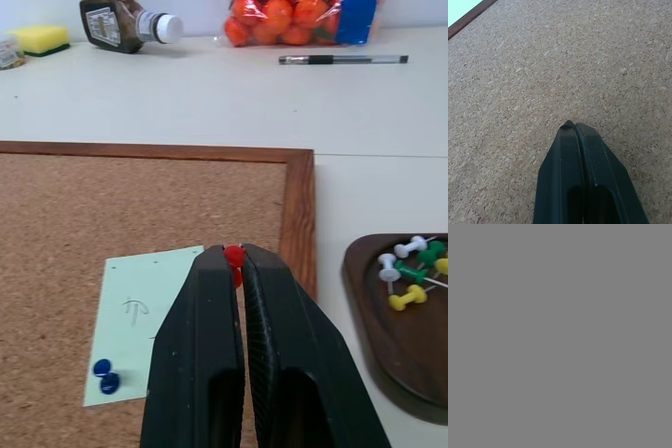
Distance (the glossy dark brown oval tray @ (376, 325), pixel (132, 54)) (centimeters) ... 54.3
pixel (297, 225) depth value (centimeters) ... 20.2
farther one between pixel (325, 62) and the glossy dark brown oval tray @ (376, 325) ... pixel (325, 62)
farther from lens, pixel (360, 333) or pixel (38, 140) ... pixel (38, 140)
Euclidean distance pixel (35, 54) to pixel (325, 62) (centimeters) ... 47.1
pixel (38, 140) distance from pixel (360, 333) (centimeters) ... 31.0
